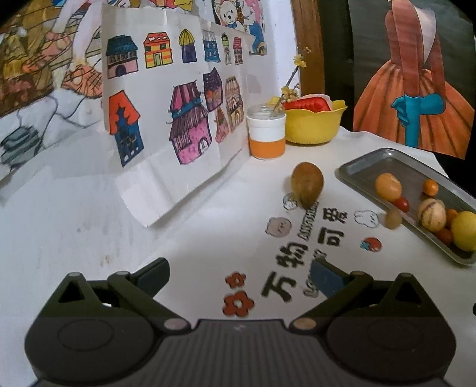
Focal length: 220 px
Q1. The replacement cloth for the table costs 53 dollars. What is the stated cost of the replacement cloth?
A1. The replacement cloth costs 53 dollars.

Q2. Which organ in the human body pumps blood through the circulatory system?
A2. The heart

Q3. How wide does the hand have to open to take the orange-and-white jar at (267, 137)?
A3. Roughly 78mm.

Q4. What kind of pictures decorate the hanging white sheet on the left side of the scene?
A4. The sheet is decorated with colourful cartoon-like pictures, including houses.

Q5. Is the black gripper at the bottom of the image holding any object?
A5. No, the gripper is not holding anything.

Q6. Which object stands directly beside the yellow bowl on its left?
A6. An orange-and-white jar stands next to the yellow bowl.

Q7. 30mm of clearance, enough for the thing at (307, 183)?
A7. No.

